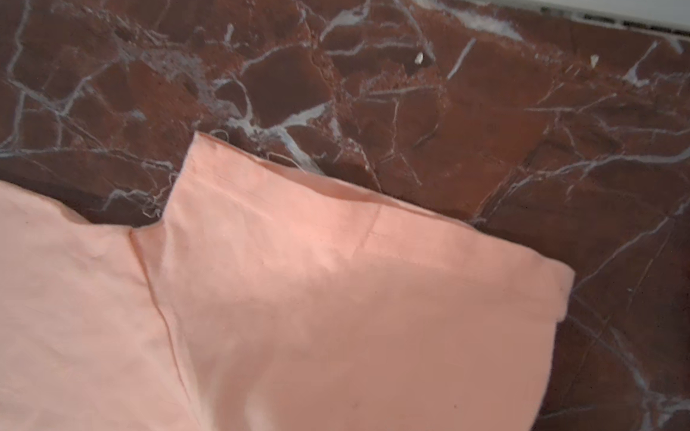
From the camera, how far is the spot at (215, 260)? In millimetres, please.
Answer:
roughly 218 mm
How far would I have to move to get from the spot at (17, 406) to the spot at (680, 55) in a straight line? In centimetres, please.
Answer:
roughly 37.0 cm
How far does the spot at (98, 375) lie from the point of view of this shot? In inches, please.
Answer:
roughly 9.2 in
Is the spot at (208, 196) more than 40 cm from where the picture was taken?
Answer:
no
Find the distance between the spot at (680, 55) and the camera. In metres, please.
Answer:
roughly 0.156 m
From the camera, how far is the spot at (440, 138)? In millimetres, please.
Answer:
roughly 187 mm
